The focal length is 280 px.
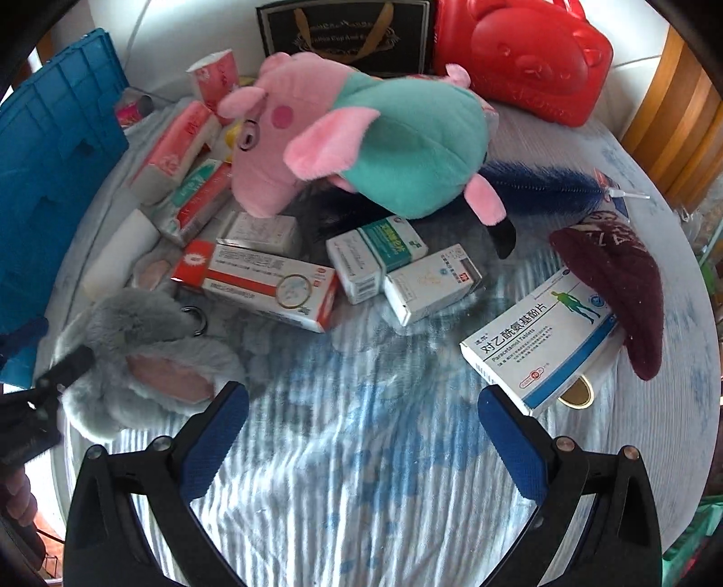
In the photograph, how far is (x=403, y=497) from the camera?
15.0 centimetres

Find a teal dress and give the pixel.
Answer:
(361, 140)

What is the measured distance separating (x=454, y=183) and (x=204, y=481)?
0.190 metres

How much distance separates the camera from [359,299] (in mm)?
198

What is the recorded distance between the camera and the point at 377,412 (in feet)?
0.570

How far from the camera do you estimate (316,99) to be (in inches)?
5.48

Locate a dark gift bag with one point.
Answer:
(348, 32)

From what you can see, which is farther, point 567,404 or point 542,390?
point 567,404

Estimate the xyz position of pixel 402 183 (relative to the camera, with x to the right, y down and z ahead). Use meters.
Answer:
(0.025, -0.074, 0.155)

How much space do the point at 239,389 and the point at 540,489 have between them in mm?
110

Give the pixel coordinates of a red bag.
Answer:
(519,59)

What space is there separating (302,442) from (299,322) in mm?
82

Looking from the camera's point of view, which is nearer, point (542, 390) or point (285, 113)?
point (542, 390)

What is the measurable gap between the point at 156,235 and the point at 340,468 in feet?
0.912

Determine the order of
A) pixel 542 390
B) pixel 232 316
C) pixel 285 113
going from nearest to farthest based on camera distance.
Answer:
pixel 542 390 → pixel 285 113 → pixel 232 316

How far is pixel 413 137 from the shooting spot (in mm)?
131

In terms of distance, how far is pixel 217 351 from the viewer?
17.3 cm

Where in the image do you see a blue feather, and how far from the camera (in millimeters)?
[542, 185], 214 millimeters

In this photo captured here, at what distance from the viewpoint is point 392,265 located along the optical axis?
0.181 metres

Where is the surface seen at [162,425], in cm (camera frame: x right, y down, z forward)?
(-16.2, 9.8, 16.8)

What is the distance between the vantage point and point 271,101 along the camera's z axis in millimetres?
142
